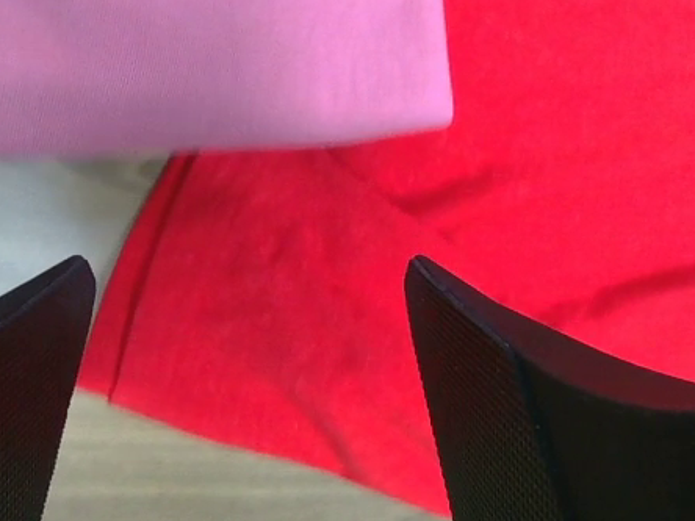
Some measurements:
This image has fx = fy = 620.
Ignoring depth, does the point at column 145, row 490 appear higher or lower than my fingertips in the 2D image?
The point at column 145, row 490 is lower in the 2D image.
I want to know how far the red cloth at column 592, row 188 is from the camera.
Maybe 24.9cm.
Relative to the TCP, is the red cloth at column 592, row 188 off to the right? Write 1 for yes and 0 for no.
1
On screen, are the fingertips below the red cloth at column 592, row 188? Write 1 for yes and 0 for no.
1.
